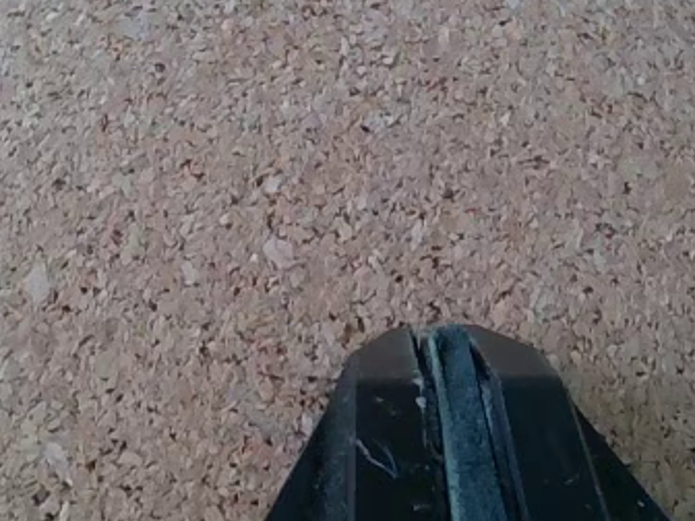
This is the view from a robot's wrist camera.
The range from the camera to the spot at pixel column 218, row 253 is 4.5 inches.
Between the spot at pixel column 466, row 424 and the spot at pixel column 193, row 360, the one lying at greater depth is the spot at pixel column 193, row 360.
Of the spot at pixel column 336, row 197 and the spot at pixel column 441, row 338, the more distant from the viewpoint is the spot at pixel column 336, row 197.
